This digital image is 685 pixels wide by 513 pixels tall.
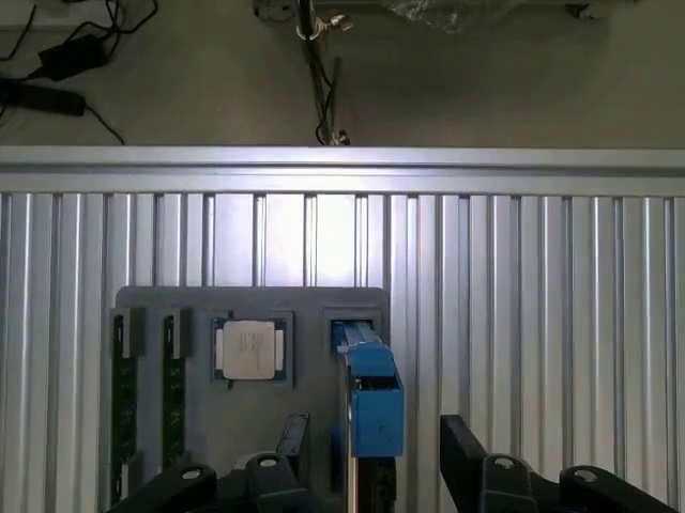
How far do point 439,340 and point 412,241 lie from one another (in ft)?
0.258

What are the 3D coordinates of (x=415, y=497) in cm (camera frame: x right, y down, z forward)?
(5.6, 17.9, 31.7)

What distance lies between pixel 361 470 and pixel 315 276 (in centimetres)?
17.7

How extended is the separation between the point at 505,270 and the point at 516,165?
8.3 centimetres

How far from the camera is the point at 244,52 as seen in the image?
3.840 ft

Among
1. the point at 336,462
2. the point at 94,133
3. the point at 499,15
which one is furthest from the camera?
the point at 94,133

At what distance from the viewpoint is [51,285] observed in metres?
0.323

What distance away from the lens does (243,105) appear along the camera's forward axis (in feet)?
3.822

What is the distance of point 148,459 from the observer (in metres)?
0.309

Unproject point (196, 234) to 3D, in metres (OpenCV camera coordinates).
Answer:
(-0.112, -0.021, 0.324)

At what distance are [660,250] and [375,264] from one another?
22.4cm

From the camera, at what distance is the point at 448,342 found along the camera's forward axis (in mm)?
320

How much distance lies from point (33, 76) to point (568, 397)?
57.78 inches

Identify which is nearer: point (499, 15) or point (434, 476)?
point (434, 476)

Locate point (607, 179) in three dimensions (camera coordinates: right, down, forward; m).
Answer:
(0.208, -0.065, 0.326)

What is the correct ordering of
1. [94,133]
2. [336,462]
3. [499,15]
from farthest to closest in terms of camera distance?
1. [94,133]
2. [499,15]
3. [336,462]

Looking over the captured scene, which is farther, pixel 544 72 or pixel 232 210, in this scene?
pixel 544 72

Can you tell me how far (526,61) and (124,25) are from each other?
1134 millimetres

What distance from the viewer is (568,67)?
1174mm

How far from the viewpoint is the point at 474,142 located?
1.156 m

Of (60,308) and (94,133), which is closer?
(60,308)

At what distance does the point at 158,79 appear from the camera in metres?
1.167

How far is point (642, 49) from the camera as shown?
1181mm
